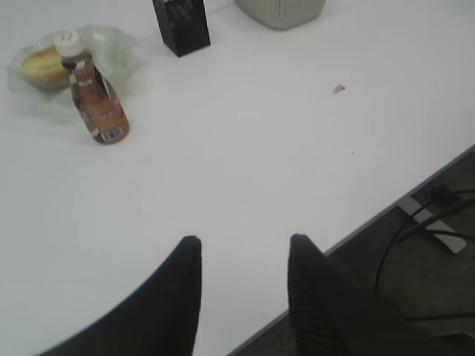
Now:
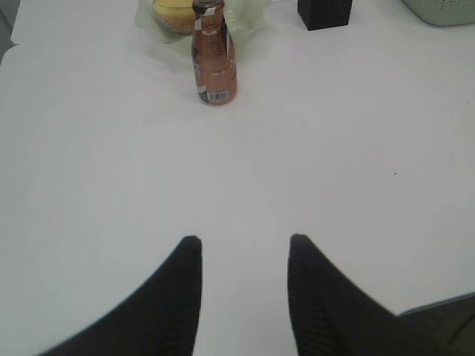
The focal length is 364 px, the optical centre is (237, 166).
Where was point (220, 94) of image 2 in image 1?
[114, 132]
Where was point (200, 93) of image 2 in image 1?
[95, 137]
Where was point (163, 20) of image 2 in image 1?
[37, 80]
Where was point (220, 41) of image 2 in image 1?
[98, 87]
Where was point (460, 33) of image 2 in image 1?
[299, 30]
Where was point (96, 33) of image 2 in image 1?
out of view
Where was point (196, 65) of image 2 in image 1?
[82, 113]
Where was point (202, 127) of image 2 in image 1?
[106, 167]
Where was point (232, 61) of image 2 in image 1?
[116, 101]
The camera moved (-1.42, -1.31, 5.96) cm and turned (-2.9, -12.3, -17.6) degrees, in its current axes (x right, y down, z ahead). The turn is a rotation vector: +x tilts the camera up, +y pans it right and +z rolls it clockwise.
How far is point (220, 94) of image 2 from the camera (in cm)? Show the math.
In image 1: (114, 132)
Lens distortion: small
Corrected for the turn = (114, 132) rotated by (2.9, 12.3, 17.6) degrees = (213, 93)
Shift in x = 213 - 220 = -7 px, too small to triangulate
Depth ≈ 50.1 cm
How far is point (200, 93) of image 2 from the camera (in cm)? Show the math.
In image 1: (95, 137)
Lens distortion: small
Corrected for the turn = (95, 137) rotated by (2.9, 12.3, 17.6) degrees = (195, 92)
Shift in x = 195 - 200 = -5 px, too small to triangulate
Depth ≈ 51.3 cm
